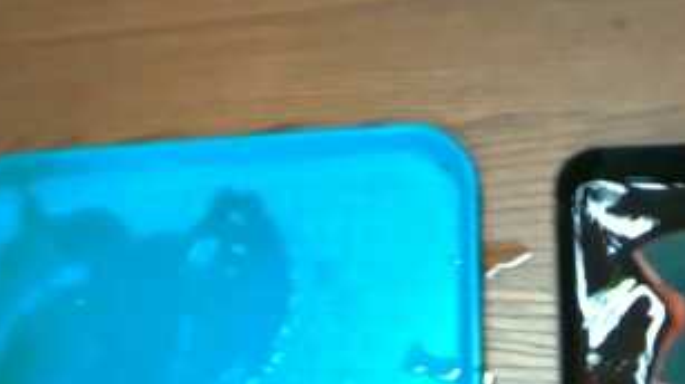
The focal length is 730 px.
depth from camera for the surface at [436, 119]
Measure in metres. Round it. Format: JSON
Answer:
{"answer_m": 0.49}
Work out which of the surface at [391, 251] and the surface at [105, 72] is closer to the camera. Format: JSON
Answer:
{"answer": "surface at [391, 251]"}
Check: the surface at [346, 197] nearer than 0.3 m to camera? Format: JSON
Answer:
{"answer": false}
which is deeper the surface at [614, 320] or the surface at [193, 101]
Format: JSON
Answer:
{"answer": "surface at [193, 101]"}
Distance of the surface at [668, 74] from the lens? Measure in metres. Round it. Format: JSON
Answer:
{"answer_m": 0.45}
